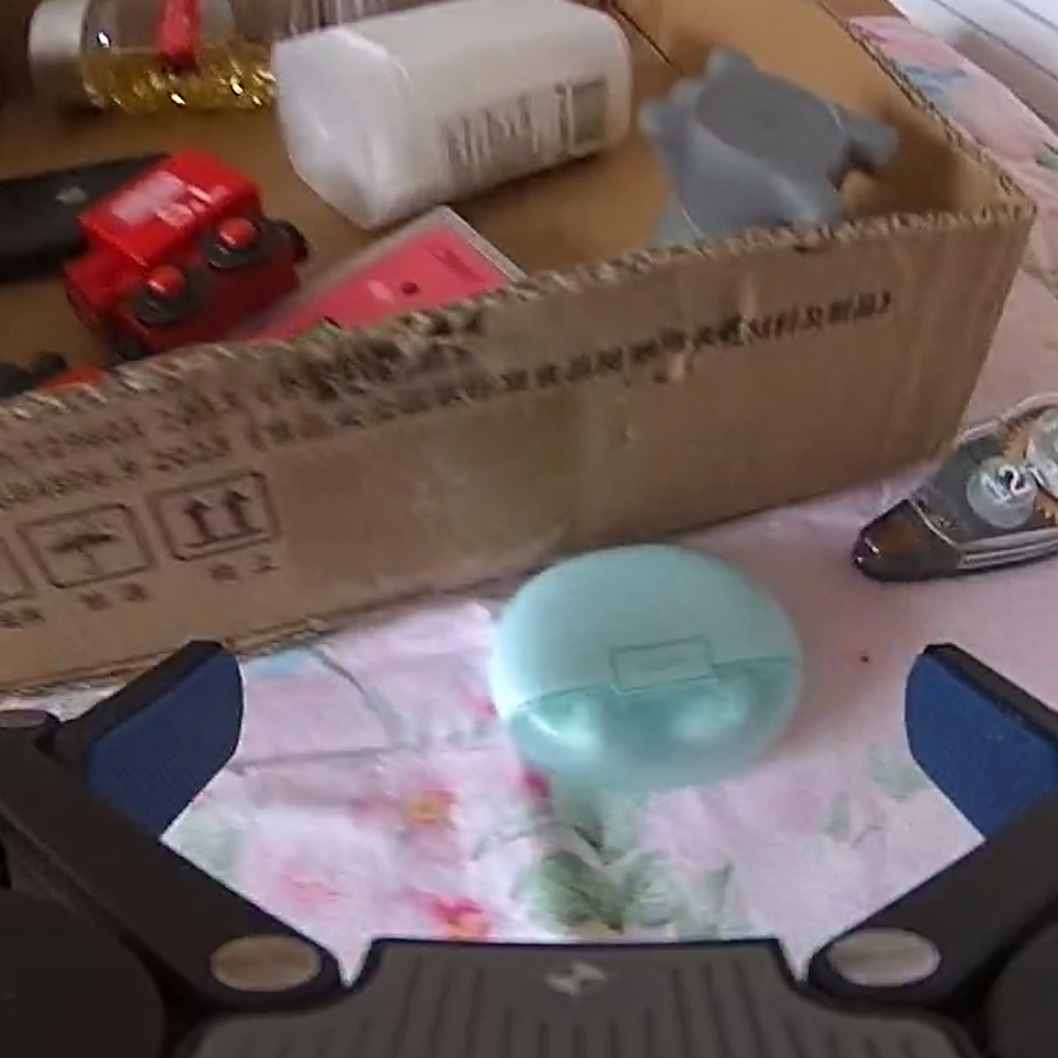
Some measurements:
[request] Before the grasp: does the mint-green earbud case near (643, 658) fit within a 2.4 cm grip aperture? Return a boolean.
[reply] False
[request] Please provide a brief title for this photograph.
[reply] Gripper Facing a Tabletop Item
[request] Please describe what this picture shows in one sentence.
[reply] A gripper with blue-padded jaws is positioned before a rounded mint-green object on a pink floral cloth, with a cardboard box of assorted items behind it.
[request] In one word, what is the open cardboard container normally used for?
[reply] Storage
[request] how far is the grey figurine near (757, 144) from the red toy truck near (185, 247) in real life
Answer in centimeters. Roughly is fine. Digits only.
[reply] 13
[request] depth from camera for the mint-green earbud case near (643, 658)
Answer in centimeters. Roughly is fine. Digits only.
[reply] 19
